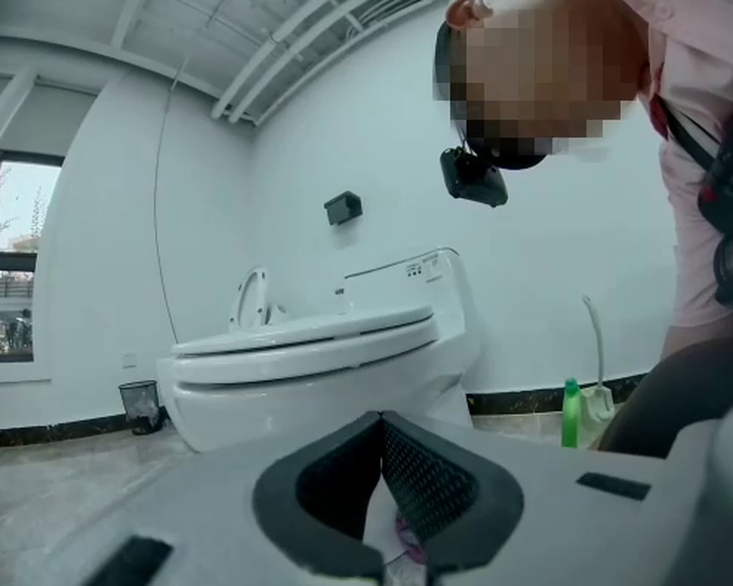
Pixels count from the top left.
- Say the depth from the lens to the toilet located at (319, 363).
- Approximately 0.20 m.
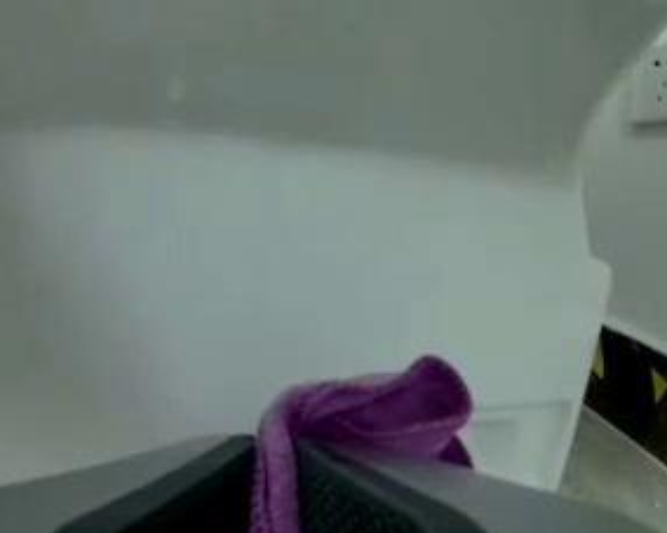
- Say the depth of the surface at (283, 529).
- Approximately 0.08 m.
